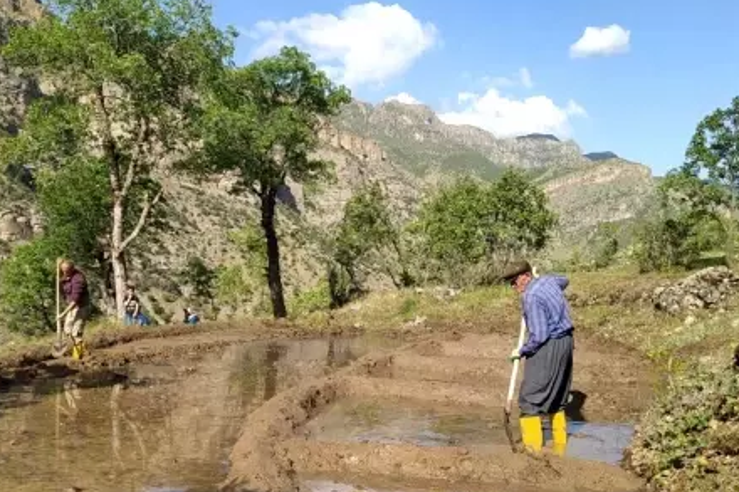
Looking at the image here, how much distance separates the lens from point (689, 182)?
29.6 m

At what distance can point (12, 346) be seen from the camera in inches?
645

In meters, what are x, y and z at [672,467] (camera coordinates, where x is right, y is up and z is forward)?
(3.00, -2.21, 7.26)

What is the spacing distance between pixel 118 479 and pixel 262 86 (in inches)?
910

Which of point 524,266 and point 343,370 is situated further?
point 343,370

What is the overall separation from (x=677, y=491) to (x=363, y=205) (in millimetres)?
40329

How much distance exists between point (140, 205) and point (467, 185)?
23.3m

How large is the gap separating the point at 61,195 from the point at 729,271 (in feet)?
96.7

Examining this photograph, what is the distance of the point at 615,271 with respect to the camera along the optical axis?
112ft

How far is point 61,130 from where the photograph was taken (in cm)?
2171

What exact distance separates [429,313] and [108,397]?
634 inches

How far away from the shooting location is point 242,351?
59.4ft

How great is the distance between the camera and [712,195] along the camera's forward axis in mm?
29300

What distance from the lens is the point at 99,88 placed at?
21827mm

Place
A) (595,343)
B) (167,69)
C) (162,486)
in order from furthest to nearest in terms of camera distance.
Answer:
(167,69) → (595,343) → (162,486)

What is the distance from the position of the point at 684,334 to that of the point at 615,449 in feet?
28.8

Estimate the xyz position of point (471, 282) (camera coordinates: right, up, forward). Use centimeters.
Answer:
(489, -182, 3520)

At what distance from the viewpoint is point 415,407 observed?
11623 mm

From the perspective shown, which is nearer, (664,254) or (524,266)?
(524,266)

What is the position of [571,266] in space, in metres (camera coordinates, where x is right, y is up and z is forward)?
(13.19, -1.36, 48.07)

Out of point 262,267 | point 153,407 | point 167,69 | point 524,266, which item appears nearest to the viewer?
point 524,266

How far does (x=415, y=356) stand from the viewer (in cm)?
1575

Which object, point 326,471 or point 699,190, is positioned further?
point 699,190
